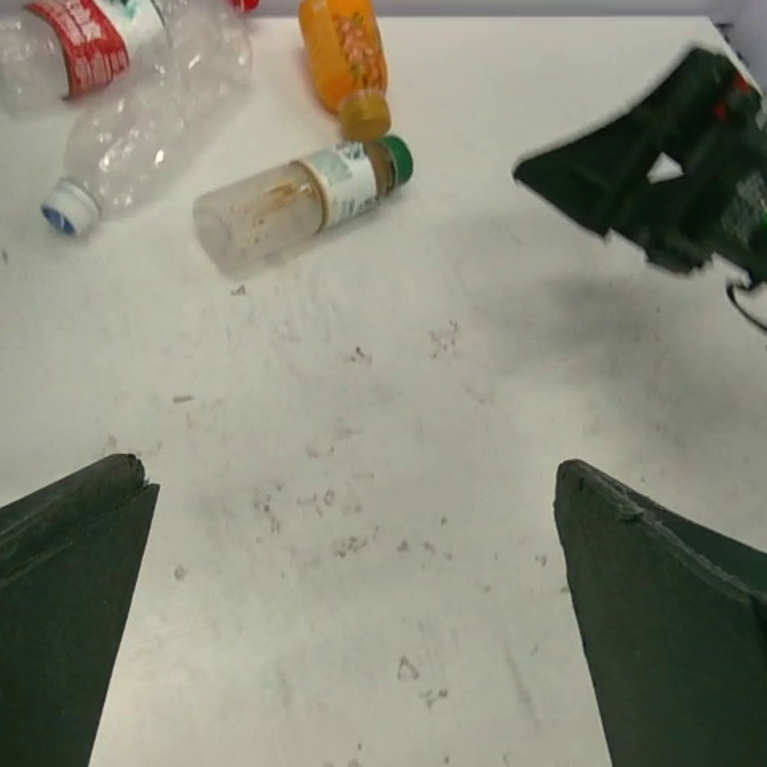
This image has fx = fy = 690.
**Tell the distance of the fingers tips to the cap located at [72, 211]. Answer in cm.**
37.4 cm away.

